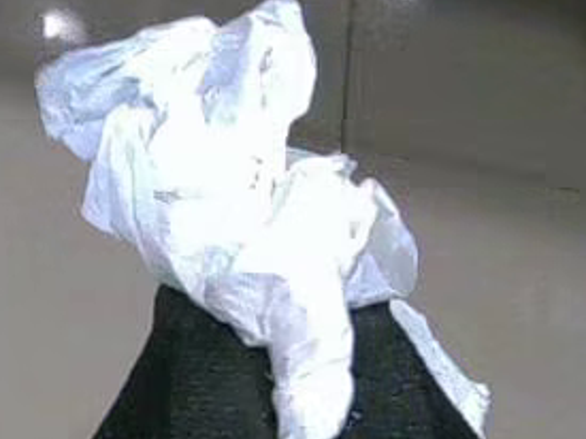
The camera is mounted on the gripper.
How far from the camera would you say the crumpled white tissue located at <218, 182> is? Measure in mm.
I'd estimate 81 mm.

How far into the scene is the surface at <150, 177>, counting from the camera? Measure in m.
Its depth is about 0.083 m.

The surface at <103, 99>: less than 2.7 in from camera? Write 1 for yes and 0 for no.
0

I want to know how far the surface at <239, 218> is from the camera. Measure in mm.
Estimated at 77 mm.

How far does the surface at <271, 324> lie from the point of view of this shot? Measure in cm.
The camera is 7.0 cm from the surface at <271, 324>.

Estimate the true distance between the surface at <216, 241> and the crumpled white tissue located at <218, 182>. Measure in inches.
0.3 in

